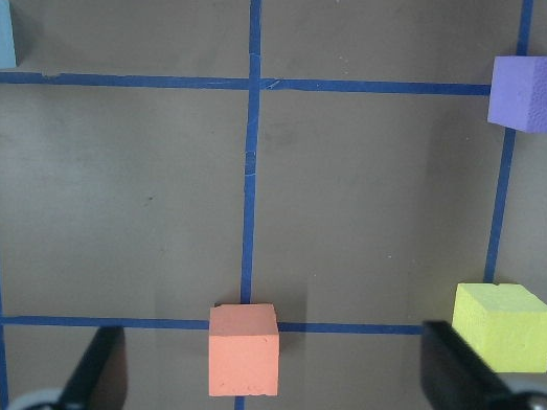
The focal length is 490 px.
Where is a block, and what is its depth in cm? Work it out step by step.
Location: (243, 331)
Edge pixels: (209, 350), (278, 350)
Apparent span = 278 - 209 = 69 px
Actual span ≈ 5.9 cm
Depth = focal length × actual span / apparent span = 490 × 5.9 / 69 = 41.9 cm
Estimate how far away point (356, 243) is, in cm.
46.0
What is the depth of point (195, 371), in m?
0.48
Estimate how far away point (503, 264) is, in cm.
46.4
